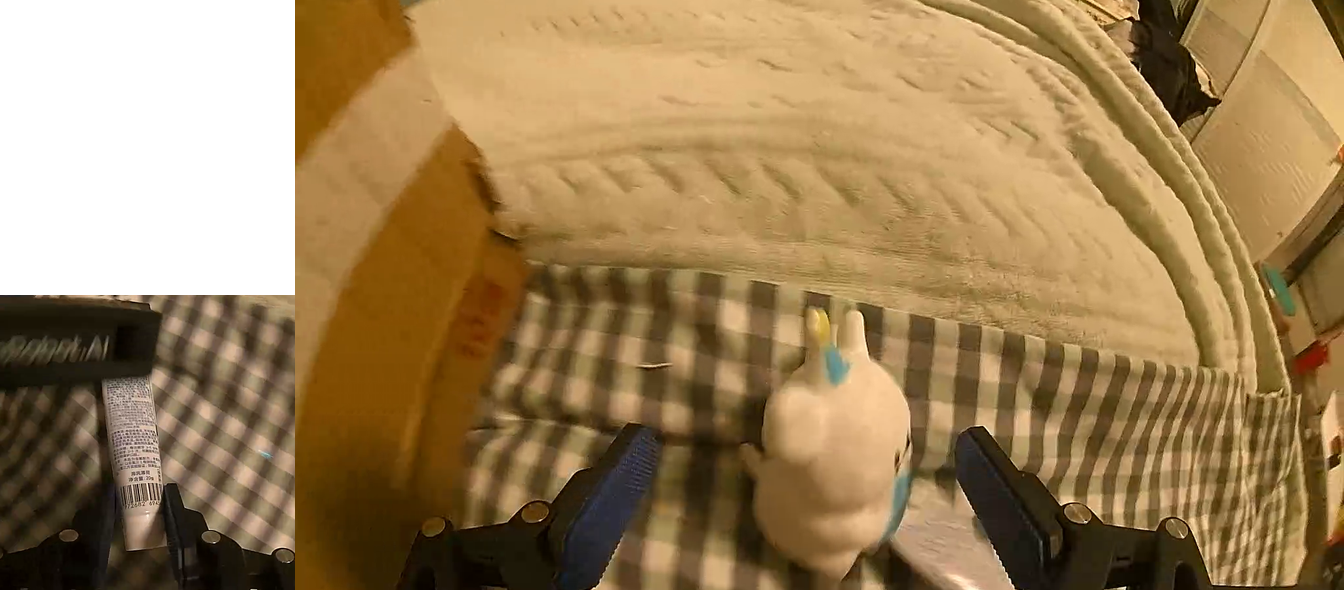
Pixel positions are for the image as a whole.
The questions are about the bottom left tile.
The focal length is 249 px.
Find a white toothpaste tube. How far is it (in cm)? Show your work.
Position in the image: (135, 453)
Opposite edges: (111, 466), (160, 460)
Size in the image = √((160 − 111)² + (466 − 460)²) = 49 px
Real size ≈ 2.3 cm
Depth = focal length × real size / size in the image = 249 × 2.3 / 49 = 11.7 cm
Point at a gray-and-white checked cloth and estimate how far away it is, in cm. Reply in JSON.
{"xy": [280, 437], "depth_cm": 12.9}
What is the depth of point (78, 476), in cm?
13.7
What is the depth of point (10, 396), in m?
0.166
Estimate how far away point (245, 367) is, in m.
0.135
